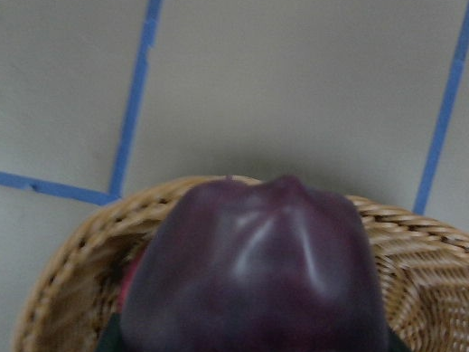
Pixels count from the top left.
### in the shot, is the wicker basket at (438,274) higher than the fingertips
yes

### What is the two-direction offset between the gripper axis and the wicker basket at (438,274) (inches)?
right by 6.0; down by 1.1

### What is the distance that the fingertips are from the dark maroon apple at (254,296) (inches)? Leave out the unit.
1.0

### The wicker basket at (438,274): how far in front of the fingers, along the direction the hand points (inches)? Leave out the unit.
5.6

